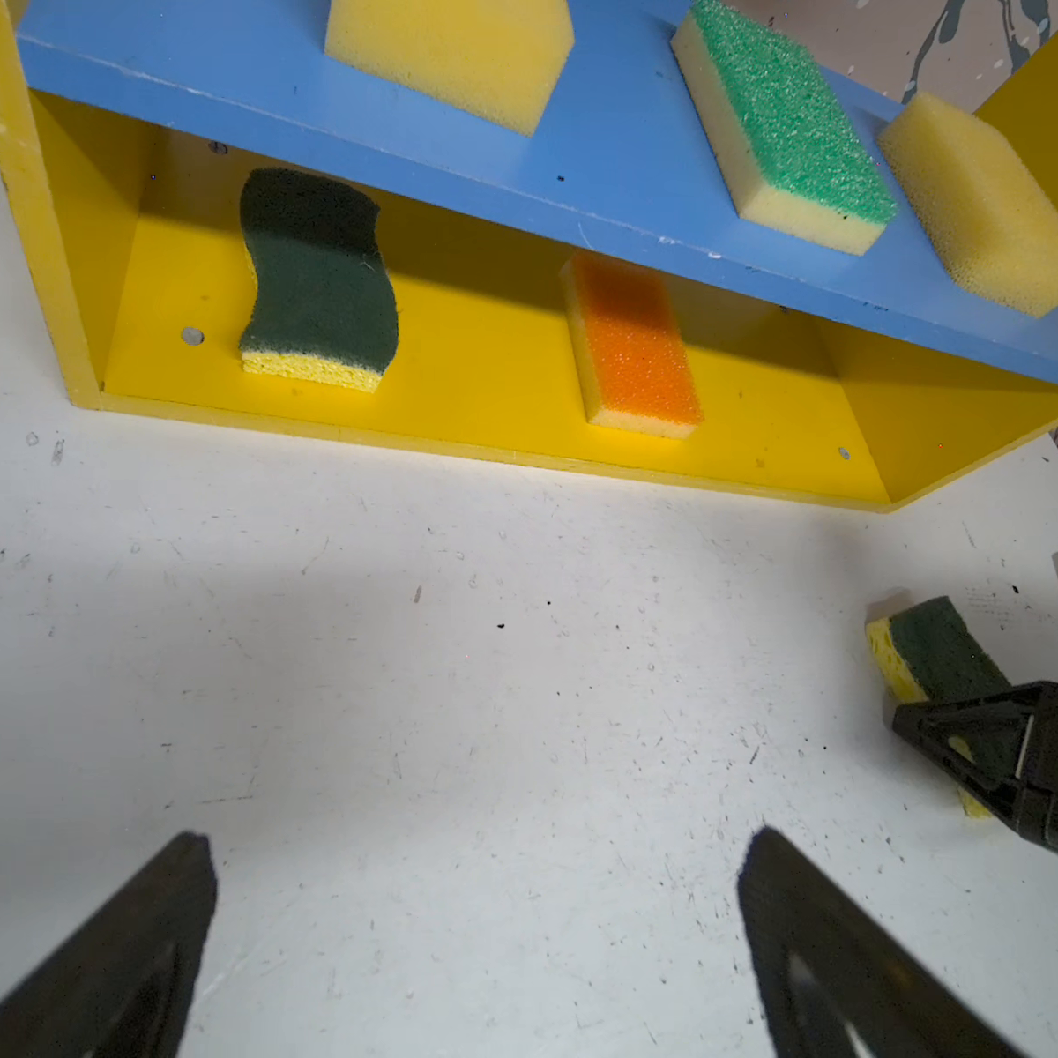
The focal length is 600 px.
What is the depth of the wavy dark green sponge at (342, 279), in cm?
28.6
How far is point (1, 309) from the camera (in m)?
0.262
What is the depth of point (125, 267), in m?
0.277
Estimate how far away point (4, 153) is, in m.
0.163
